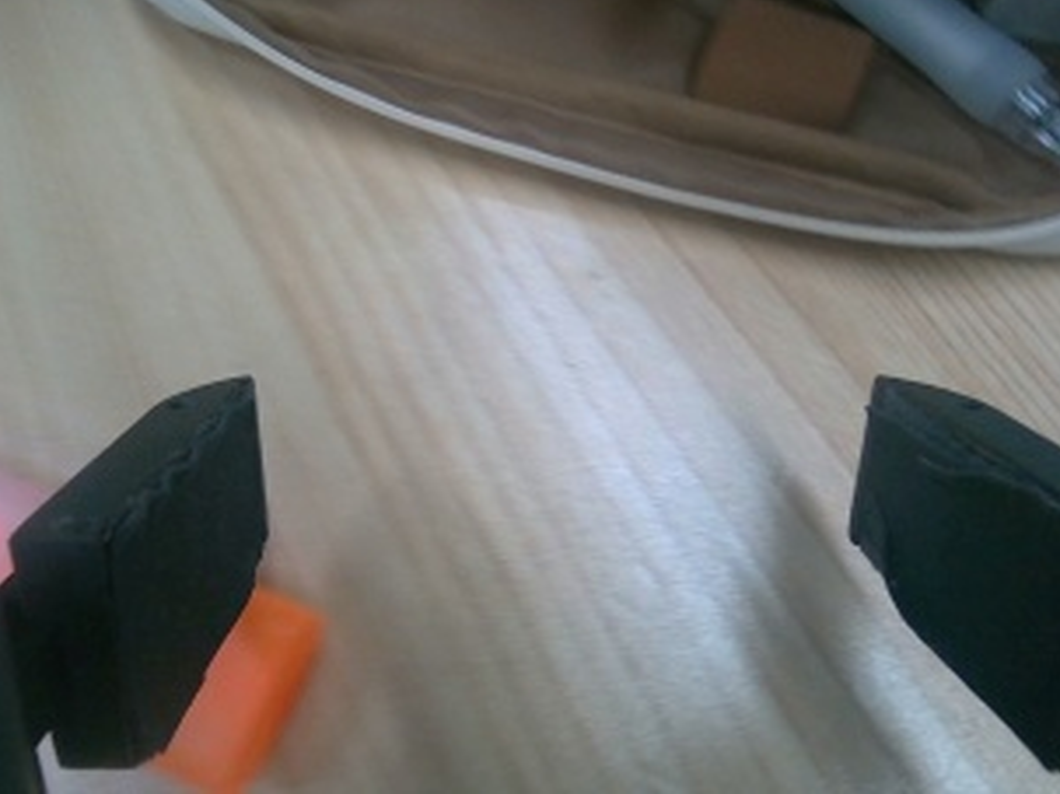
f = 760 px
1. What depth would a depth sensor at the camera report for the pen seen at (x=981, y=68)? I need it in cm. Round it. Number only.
12
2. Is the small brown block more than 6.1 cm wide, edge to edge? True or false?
False.
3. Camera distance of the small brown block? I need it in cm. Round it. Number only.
13
